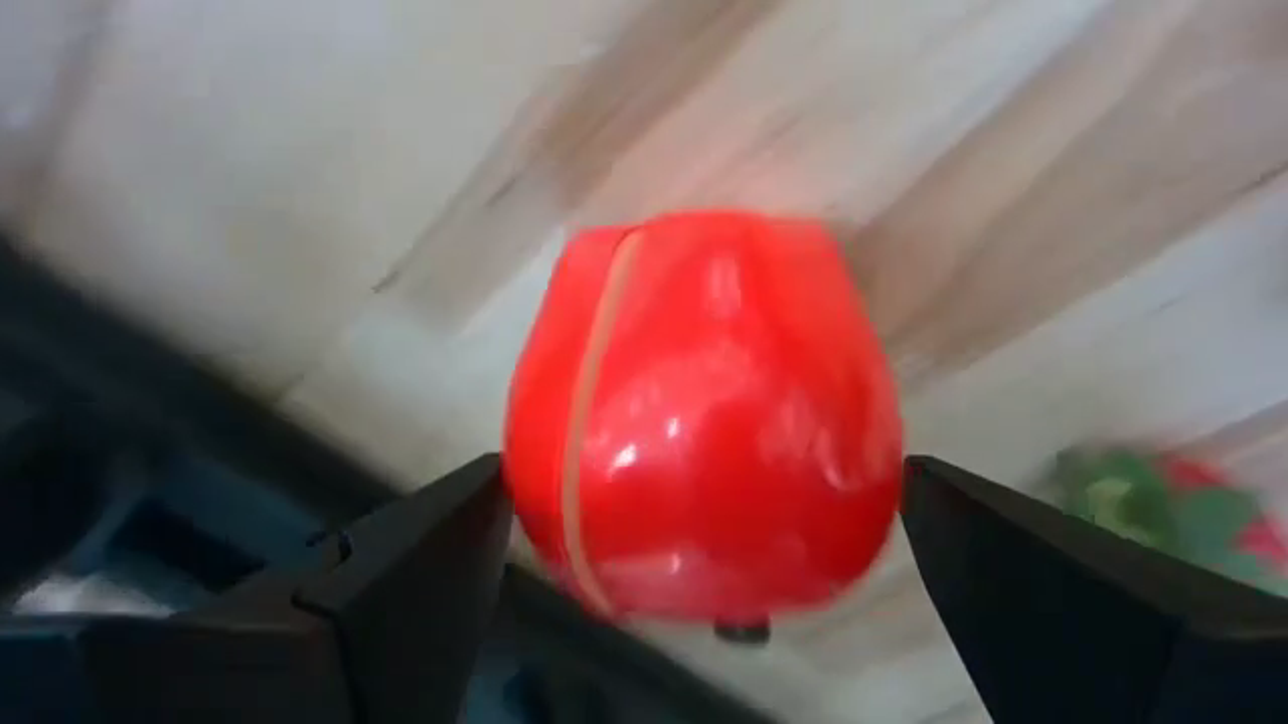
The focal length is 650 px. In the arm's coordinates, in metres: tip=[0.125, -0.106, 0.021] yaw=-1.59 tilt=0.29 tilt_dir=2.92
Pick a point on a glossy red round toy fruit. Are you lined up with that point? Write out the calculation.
Glossy red round toy fruit: at (701, 411)
Where the gripper would land: (709, 482)
Error right in the picture ≈ -0.002 m
Error up in the picture ≈ 0.025 m
Picture right, in the arm's axes = (cos(yaw), sin(yaw)) = (cos(-1.59), sin(-1.59)) = (-0.019, -1.000)
Picture up, in the arm's axes = (-sin(yaw), cos(yaw)) = (1.000, -0.019)
Move = error right × picture right + error up × picture up = -0.002 × (-0.019, -1.000) + 0.025 × (1.000, -0.019) = (0.025, 0.002) m
Target = tip + move = (0.125, -0.106) + (0.025, 0.002) = (0.150, -0.104) m
Length of the move = √(0.025² + 0.002²) = 0.025 m
Lined up (within 0.02 m)? 0.025 ≥ 0.02, so no
